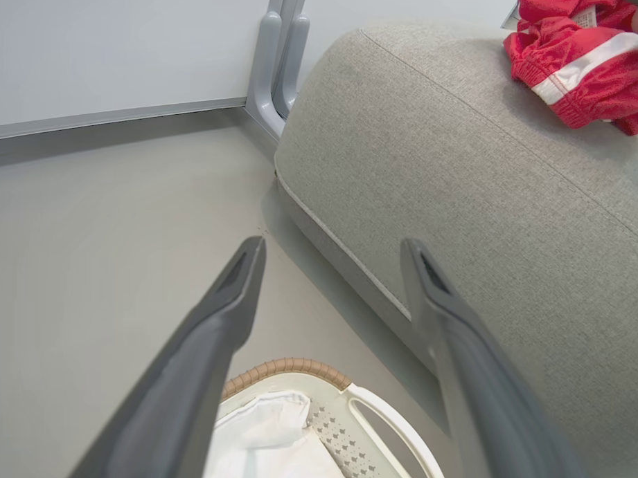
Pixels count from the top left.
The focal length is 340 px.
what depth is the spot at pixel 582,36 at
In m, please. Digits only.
0.268
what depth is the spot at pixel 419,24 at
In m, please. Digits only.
0.374
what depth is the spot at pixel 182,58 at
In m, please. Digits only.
0.504
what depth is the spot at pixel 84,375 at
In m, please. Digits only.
0.332
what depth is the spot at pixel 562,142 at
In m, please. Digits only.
0.285
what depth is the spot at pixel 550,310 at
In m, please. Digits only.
0.280
